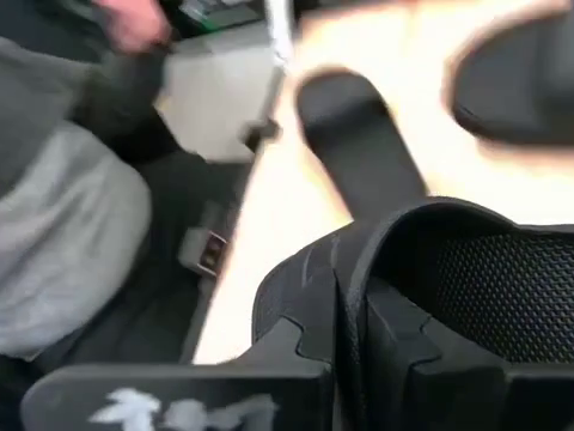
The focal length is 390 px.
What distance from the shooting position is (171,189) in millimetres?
843

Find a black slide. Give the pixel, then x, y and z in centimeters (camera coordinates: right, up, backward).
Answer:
(518, 301), at (7.7, -2.8, -12.4)

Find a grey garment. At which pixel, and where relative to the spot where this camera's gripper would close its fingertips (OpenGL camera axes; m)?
(29, 228), offset (-0.428, -0.001, -0.528)

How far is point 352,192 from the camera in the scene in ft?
1.35

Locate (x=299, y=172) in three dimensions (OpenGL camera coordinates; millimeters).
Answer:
(17, 53, -482)

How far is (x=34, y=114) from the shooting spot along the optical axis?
0.71 meters

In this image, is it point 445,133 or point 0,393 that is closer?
point 445,133

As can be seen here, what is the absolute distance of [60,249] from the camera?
67.0 centimetres

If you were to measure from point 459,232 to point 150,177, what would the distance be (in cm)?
83.3

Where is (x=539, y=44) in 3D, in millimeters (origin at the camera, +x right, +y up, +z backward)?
(136, 92, -200)

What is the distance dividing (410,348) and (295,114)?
1.497 ft

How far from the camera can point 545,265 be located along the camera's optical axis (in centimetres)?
12.4

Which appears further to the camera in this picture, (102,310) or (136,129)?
(136,129)

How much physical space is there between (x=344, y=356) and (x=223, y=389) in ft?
0.17

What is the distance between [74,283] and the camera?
690mm

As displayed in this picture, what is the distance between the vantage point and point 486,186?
368mm

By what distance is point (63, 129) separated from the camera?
744mm

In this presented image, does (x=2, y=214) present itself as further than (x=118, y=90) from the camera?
No

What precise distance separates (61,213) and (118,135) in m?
0.27
